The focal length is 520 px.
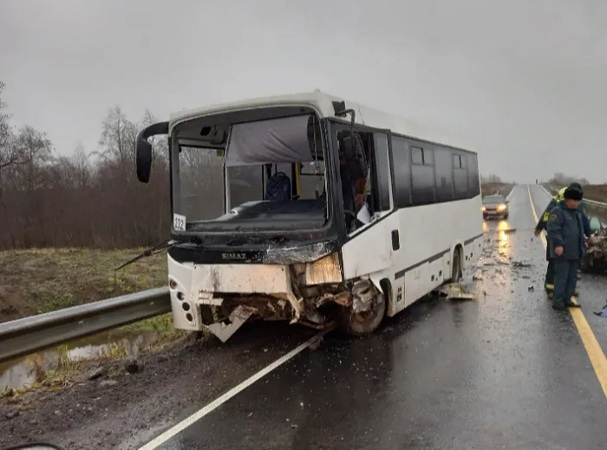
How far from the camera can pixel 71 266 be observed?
69.8 feet

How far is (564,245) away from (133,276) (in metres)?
15.0

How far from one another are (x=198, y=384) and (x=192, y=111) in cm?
322

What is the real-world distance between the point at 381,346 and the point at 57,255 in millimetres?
23020

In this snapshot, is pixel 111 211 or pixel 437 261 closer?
pixel 437 261

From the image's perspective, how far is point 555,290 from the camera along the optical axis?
8109 millimetres

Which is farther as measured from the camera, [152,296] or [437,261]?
[437,261]

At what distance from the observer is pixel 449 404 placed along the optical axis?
453cm

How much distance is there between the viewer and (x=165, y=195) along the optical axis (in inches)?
308

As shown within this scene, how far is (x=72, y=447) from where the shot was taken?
3.95m

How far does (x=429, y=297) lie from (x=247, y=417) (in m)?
5.80

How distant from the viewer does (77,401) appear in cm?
497

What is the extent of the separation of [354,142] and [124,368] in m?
3.66

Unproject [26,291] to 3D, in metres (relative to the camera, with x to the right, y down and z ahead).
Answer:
(-8.98, 2.16, 16.80)

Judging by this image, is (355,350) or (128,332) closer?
(355,350)

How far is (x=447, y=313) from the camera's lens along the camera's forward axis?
8148 millimetres

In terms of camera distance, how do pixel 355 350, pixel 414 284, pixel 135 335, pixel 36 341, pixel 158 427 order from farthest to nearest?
pixel 135 335
pixel 414 284
pixel 355 350
pixel 36 341
pixel 158 427

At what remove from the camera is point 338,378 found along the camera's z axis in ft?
17.5

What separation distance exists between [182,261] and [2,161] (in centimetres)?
4880

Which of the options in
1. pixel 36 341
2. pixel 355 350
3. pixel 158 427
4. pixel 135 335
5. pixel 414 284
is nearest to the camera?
pixel 158 427

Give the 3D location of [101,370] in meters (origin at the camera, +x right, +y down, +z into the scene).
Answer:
(-2.29, 1.65, 5.86)

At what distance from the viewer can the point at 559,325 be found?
23.1 ft

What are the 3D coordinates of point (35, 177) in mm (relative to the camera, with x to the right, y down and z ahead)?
(-27208, -4835, 52531)
